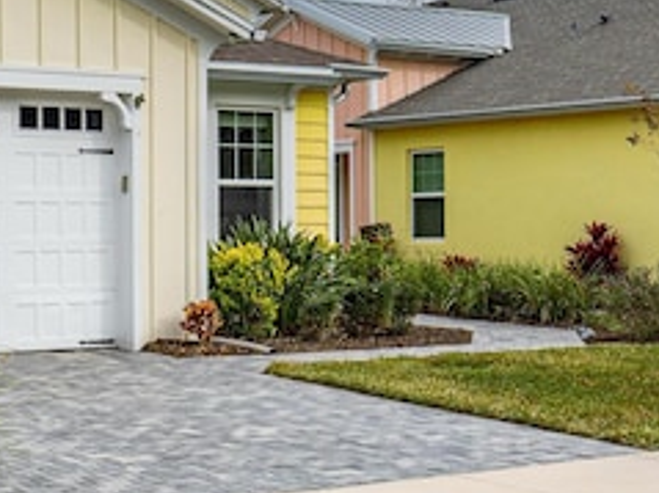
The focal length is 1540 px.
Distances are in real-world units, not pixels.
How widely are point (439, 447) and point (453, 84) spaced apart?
17.1 metres

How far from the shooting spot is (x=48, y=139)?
15.3 m

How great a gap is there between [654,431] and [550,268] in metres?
13.4

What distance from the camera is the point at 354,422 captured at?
11449 mm

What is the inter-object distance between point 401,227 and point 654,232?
5.40 meters

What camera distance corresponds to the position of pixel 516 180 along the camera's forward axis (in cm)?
2501

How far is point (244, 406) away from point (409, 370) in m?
2.51

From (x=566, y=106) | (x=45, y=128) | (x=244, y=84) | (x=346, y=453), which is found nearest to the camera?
(x=346, y=453)

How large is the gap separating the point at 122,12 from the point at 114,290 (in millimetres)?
2868

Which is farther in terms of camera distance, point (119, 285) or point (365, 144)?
point (365, 144)

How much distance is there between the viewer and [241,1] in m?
24.6

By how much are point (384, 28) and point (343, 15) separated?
2.68ft

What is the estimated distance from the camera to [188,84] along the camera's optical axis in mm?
16103

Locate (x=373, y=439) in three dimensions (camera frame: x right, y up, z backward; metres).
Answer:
(0.30, -1.33, -10.73)

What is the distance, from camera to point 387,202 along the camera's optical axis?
27.4 metres

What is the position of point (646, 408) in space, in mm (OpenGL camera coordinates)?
(2410, -1241, -12121)

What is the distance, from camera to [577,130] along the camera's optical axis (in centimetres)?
2416

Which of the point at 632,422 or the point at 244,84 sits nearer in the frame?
the point at 632,422

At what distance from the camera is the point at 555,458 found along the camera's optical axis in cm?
1018

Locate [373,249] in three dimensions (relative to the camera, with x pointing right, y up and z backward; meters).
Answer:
(0.51, -0.03, -18.26)

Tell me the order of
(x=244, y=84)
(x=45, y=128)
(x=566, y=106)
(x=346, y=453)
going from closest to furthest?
(x=346, y=453) → (x=45, y=128) → (x=244, y=84) → (x=566, y=106)

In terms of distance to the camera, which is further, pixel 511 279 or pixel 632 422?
pixel 511 279

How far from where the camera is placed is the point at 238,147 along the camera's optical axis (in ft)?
61.4
